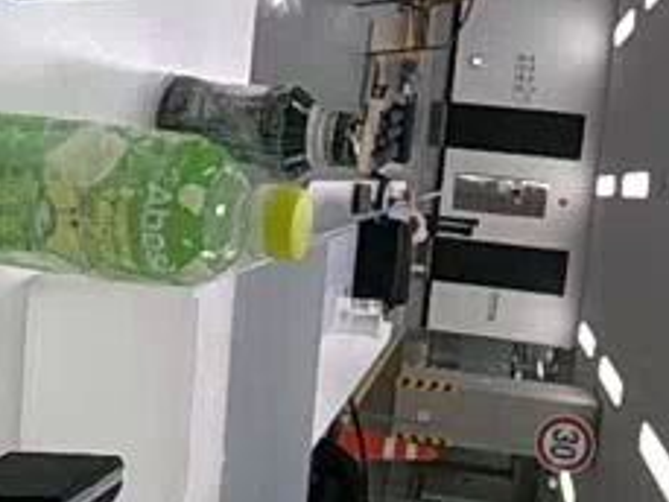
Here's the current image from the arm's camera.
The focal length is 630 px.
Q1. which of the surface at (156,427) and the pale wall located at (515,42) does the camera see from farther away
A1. the pale wall located at (515,42)

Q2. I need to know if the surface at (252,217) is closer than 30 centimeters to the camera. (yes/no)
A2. yes

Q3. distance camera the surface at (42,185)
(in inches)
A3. approximately 9.5 inches

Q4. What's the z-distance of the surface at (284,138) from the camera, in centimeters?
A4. approximately 40.6 centimeters

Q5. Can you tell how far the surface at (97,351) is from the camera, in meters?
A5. approximately 0.335 meters

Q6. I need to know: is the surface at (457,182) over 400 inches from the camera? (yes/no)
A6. no

